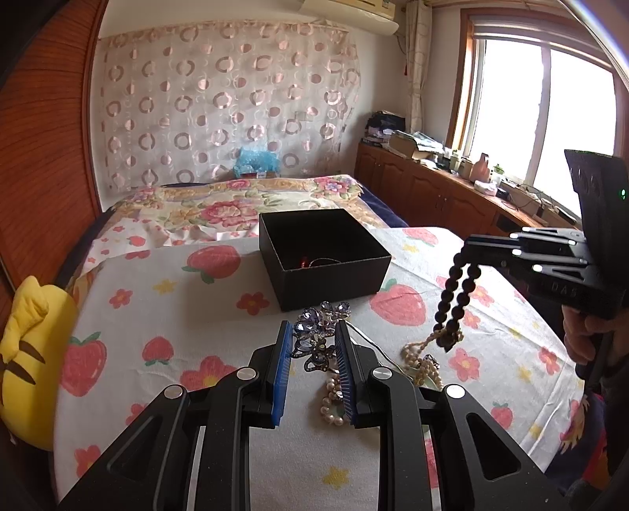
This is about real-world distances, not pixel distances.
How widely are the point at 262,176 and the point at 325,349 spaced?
1.859 m

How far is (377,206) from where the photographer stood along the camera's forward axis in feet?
4.142

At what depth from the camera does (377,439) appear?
0.502 feet

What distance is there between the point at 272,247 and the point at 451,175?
166.7cm

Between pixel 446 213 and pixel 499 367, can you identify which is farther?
pixel 446 213

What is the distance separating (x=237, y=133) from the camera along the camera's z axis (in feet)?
5.644

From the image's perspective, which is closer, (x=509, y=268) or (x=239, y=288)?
(x=509, y=268)

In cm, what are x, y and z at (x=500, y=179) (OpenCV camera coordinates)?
(127.0, -60.3, 120.5)

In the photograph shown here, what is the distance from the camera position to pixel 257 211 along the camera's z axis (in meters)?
1.080

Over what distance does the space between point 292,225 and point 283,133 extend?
1892mm

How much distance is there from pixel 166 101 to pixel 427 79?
7.368ft

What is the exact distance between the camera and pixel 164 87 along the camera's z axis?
1203mm

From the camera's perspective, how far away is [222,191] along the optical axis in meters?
1.213

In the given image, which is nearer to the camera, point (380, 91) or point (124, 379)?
point (124, 379)

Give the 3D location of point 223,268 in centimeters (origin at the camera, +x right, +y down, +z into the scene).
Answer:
(-11.9, 0.2, 30.0)

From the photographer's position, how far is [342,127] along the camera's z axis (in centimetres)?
194.3

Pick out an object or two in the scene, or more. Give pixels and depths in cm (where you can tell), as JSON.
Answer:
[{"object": "strawberry-print cloth", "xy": [176, 314], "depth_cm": 23.0}, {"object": "purple jewelled hair comb", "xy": [320, 326], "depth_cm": 14.1}, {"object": "cluttered cabinet", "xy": [452, 184], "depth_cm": 128.5}, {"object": "yellow plush toy", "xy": [28, 361]}, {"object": "open black box", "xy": [322, 255], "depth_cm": 33.2}, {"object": "floral quilt", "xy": [235, 204], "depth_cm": 112.5}]

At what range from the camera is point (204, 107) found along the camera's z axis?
4.786ft
